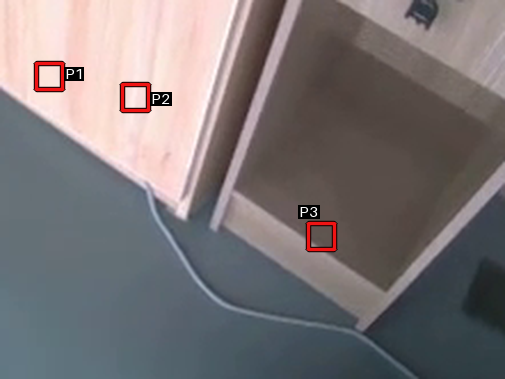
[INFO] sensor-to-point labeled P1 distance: 1015 mm
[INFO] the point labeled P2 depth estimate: 946 mm
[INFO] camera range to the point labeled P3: 1049 mm
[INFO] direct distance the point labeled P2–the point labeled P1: 154 mm
